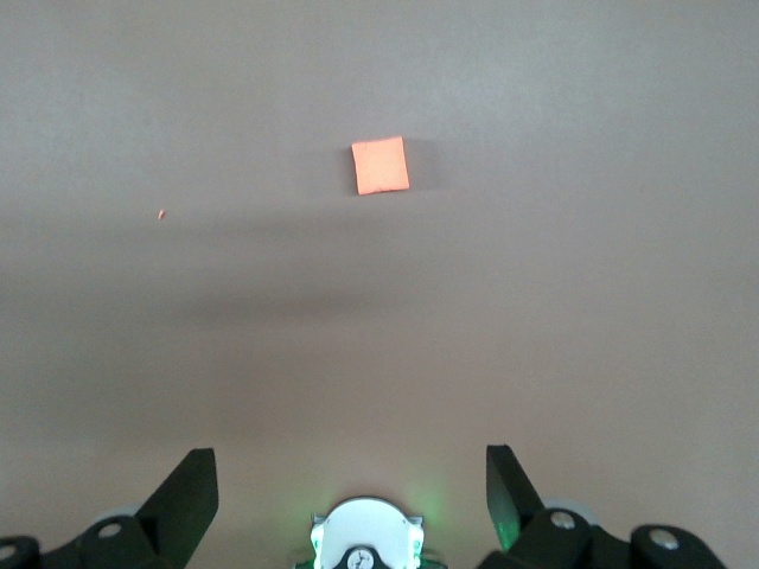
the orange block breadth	2.4 inches
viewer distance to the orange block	22.5 inches
